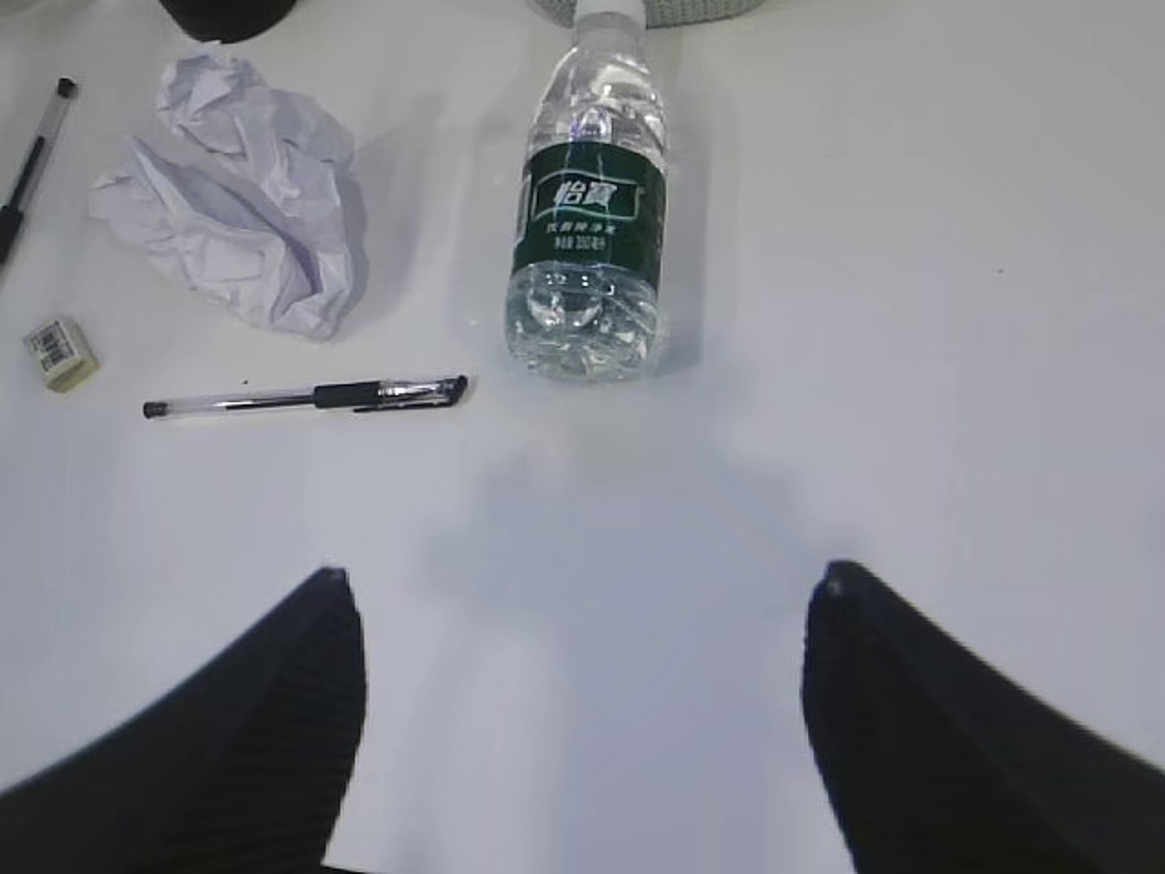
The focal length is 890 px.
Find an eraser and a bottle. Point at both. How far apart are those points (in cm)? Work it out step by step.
Eraser: pixel (59, 352), depth ≈ 42.5 cm
Bottle: pixel (587, 219), depth ≈ 34.0 cm
Difference across the image ≈ 25.3 cm
Depth difference = 42.5 - 34.0 = 8.5 cm
Straight-line distance = sqrt(difference across the image^2 + depth difference^2) = sqrt(25.3^2 + 8.5^2) = 26.7 cm
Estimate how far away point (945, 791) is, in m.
0.079
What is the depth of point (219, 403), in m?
0.411
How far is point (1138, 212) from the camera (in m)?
0.359
